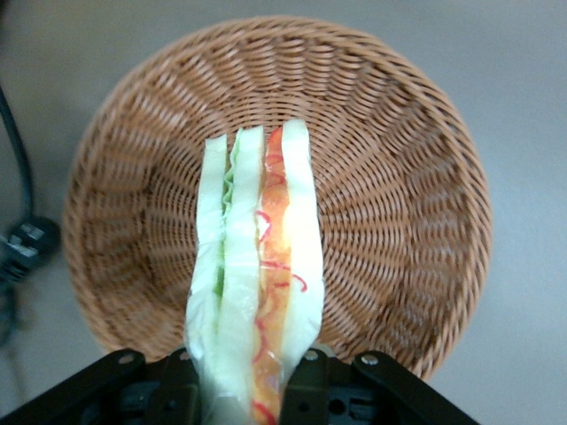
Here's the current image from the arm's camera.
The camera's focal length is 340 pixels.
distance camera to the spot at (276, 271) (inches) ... 4.6
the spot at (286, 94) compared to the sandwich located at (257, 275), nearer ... sandwich located at (257, 275)
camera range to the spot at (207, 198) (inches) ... 5.3
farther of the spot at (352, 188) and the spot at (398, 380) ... spot at (352, 188)
